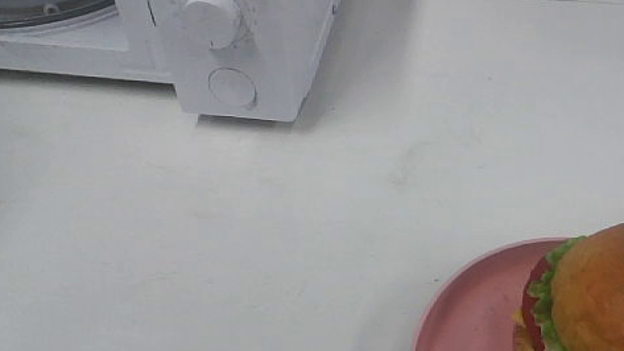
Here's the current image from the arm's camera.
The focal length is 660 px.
**Which way must the camera pan, left or right, for the knob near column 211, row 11 to leave the frame without ever passing the middle?**
right

**If the photo is rotated 90 degrees clockwise, which ends up farther left: the round button near column 231, row 86 or the knob?**
the round button

**If this photo were printed across a two-page spread, which page would the knob be on, left or right?**
left

